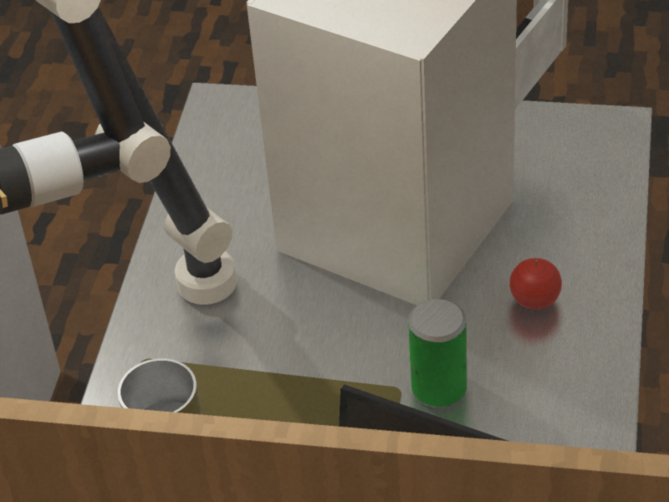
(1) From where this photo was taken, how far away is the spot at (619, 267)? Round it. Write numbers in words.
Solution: Two hundred thirteen centimetres
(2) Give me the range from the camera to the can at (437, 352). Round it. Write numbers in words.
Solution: One hundred ninety-one centimetres
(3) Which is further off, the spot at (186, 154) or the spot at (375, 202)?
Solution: The spot at (186, 154)
